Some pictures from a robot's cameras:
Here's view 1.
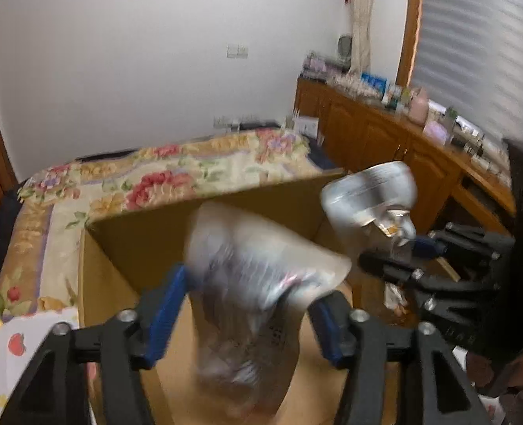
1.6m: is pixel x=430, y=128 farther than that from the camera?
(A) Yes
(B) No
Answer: (B) No
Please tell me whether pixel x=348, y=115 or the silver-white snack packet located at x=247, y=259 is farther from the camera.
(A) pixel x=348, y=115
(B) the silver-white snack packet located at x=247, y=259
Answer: (A) pixel x=348, y=115
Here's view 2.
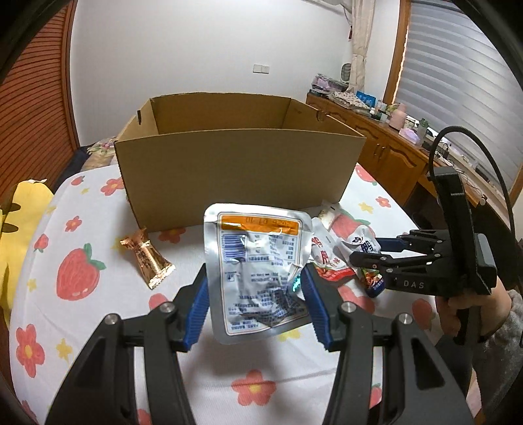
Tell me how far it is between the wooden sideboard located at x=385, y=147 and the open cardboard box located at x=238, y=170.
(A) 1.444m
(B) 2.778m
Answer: (A) 1.444m
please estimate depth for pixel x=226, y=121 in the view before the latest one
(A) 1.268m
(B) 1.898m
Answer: (B) 1.898m
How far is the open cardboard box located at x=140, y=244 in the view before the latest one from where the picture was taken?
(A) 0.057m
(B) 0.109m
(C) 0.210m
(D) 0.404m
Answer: (C) 0.210m
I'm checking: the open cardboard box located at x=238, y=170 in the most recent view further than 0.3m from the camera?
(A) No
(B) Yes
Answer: (A) No
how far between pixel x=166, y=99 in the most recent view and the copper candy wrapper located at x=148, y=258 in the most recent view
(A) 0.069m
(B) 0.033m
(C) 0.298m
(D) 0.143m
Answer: (C) 0.298m
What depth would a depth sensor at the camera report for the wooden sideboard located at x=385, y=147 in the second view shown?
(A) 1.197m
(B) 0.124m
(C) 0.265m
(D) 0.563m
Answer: (A) 1.197m
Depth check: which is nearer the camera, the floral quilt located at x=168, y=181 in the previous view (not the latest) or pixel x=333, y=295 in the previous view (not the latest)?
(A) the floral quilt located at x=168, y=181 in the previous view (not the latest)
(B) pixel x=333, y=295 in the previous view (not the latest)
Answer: (B) pixel x=333, y=295 in the previous view (not the latest)
